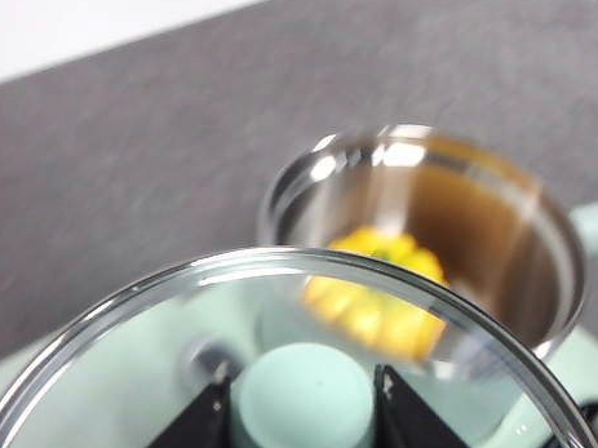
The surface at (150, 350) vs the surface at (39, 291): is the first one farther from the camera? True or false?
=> false
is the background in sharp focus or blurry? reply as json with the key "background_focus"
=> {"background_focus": "blurry"}
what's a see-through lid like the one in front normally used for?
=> it covers a pot or pan while letting you see the food cooking inside.
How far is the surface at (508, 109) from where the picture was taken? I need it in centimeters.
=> The range from the camera to the surface at (508, 109) is 62.9 centimetres.
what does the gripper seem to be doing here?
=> moving a glass lid
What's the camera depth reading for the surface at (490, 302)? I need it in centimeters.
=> The surface at (490, 302) sits 34.0 centimetres from the camera.
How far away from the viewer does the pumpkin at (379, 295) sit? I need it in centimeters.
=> The z-distance from the camera to the pumpkin at (379, 295) is 19.1 centimetres.
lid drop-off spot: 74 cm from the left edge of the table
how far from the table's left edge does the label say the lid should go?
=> 74 cm
